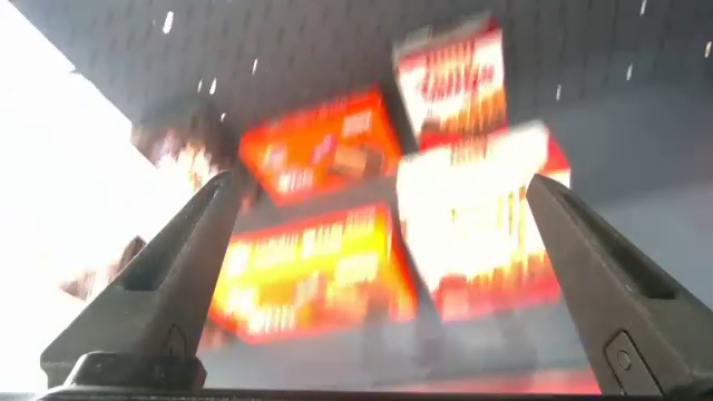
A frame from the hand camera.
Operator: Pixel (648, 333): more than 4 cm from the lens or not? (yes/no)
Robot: yes
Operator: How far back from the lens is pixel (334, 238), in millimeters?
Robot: 278 mm
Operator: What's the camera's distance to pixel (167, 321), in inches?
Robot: 2.8 in
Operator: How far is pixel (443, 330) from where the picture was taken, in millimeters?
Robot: 306 mm
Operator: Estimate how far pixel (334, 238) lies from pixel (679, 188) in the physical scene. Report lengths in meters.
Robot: 0.303 m
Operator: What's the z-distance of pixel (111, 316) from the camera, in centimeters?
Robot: 6.5 cm
